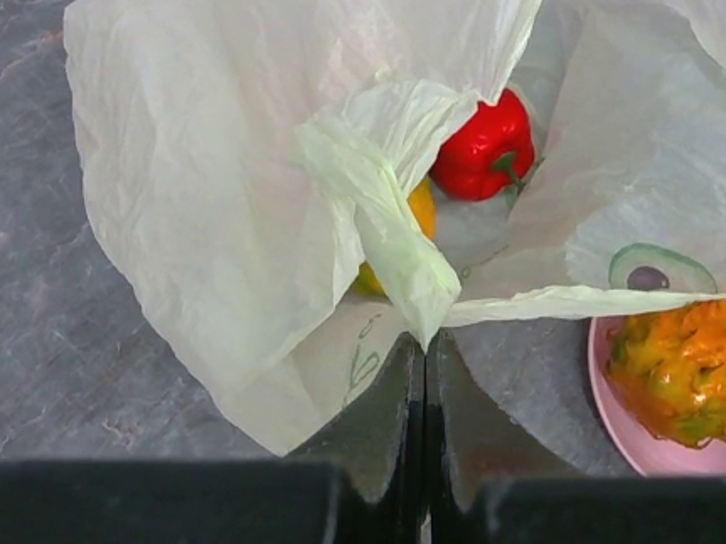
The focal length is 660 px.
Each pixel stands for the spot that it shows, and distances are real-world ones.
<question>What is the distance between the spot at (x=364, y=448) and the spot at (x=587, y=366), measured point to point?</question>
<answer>Roughly 0.398 meters in a straight line.</answer>
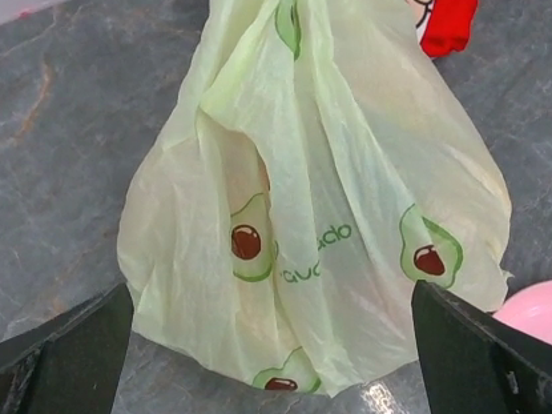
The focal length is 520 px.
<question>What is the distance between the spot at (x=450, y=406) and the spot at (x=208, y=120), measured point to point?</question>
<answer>Roughly 0.205 meters in a straight line.</answer>
